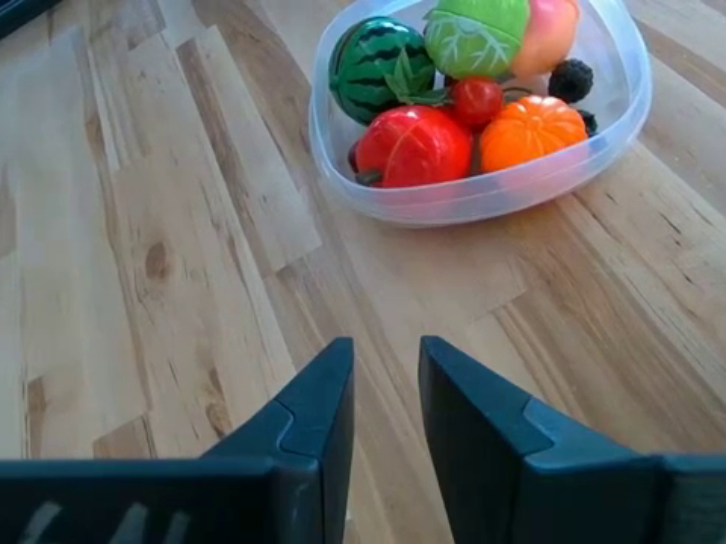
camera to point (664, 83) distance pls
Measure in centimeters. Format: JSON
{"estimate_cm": 28.8}
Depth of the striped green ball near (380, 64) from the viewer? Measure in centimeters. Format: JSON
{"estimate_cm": 27.8}
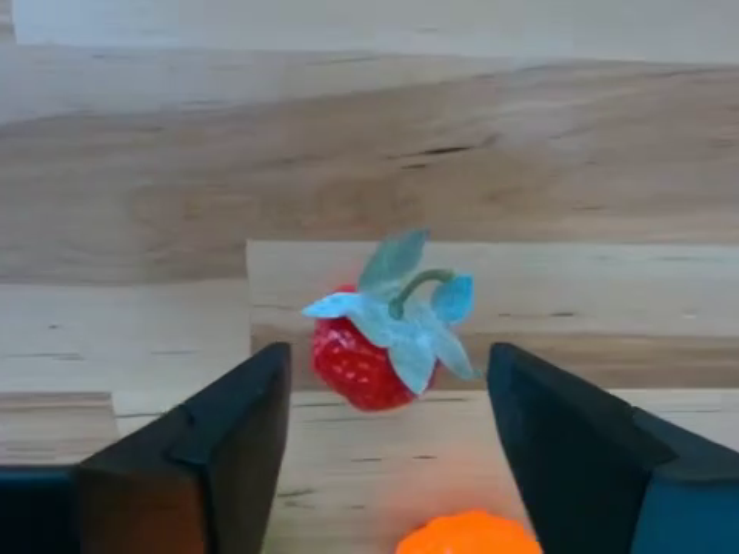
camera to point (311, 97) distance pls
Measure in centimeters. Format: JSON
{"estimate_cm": 11.4}
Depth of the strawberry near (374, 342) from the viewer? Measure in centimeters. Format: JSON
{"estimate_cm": 10.4}
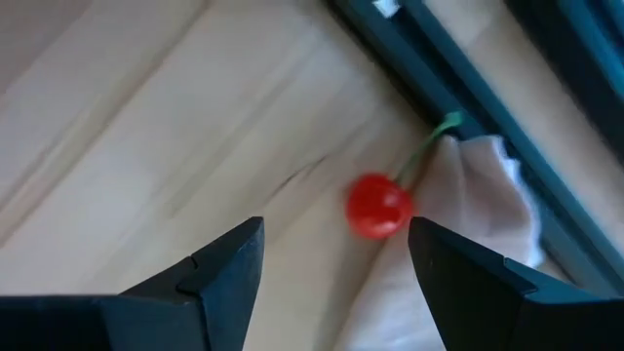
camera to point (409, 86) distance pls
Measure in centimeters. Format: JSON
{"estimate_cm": 11.5}
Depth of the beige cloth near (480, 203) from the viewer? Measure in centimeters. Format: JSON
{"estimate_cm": 10.9}
